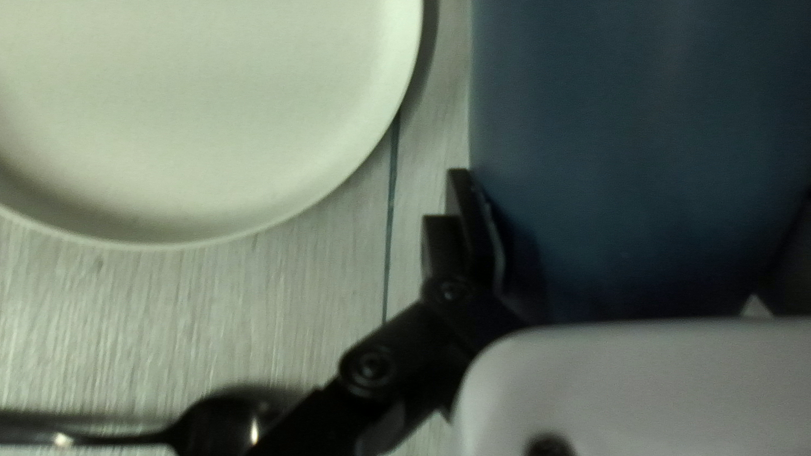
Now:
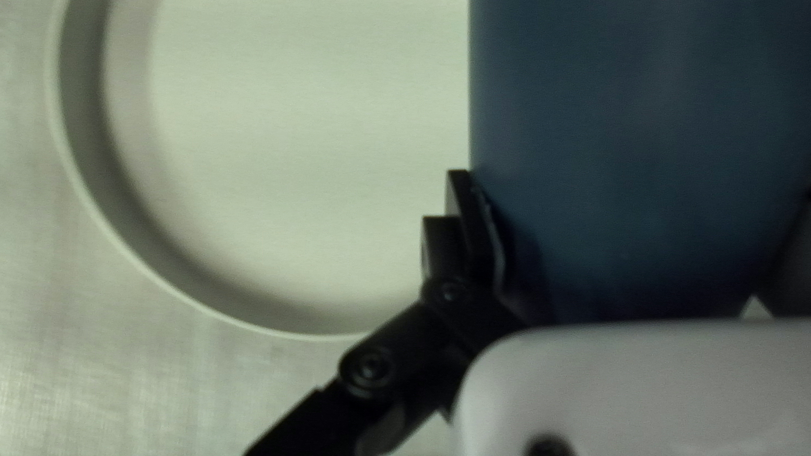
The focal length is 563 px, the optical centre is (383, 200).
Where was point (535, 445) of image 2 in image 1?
on the gripper
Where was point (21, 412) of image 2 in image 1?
out of view
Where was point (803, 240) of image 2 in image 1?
on the gripper
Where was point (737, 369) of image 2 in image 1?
on the gripper
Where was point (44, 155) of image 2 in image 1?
out of view
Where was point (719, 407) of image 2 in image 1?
on the gripper
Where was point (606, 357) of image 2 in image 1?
on the gripper
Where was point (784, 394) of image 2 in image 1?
on the gripper
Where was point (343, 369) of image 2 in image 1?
on the gripper
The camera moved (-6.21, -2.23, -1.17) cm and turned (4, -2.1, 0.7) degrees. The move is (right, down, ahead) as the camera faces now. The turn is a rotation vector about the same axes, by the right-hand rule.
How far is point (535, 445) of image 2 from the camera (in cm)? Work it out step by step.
In image 1: it moves with the camera, so can't triangulate
Estimated depth ≈ 6.9 cm
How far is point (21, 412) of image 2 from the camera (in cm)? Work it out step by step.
In image 1: out of view, so can't triangulate
Estimated depth ≈ 25.0 cm
